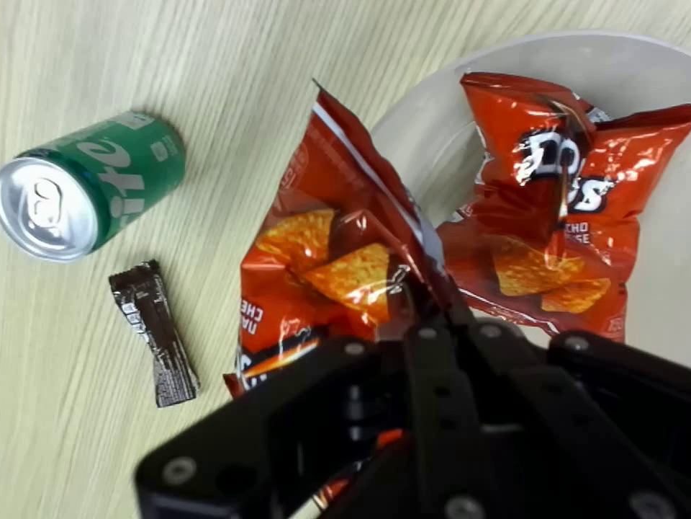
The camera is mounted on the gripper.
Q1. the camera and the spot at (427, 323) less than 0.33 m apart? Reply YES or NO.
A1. YES

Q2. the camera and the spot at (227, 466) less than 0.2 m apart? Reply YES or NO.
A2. YES

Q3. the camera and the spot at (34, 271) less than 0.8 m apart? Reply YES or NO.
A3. YES

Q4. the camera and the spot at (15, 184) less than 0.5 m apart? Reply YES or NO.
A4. YES

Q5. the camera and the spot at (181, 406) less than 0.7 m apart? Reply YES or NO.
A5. YES

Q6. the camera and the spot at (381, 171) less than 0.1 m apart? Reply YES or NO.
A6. NO

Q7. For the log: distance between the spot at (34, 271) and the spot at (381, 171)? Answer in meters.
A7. 0.361

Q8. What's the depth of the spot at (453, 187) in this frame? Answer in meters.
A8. 0.327

